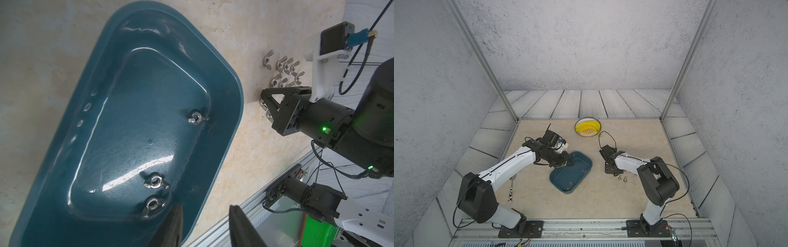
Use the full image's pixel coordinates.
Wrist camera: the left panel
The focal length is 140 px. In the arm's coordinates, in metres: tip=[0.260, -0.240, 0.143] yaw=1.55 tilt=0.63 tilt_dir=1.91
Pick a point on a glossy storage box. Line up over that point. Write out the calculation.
Glossy storage box: at (149, 95)
Spot straight below the gripper: (150, 147)
Error right in the image ~ 0.004 m
Error up in the image ~ 0.066 m
Image right, in the arm's axes = (cos(yaw), sin(yaw)) = (cos(1.55), sin(1.55)) = (0.021, 1.000)
Image up, in the arm's axes = (-sin(yaw), cos(yaw)) = (-1.000, 0.021)
Move = error right * image right + error up * image up = 0.004 * (0.021, 1.000) + 0.066 * (-1.000, 0.021) = (-0.066, 0.005) m
Goal = tip + move = (0.260, -0.240) + (-0.066, 0.005) = (0.194, -0.235) m
Length of the move = sqrt((-0.066)**2 + 0.005**2) = 0.066 m
Lined up before the move (within 0.02 m)? 0.066 >= 0.02, so no
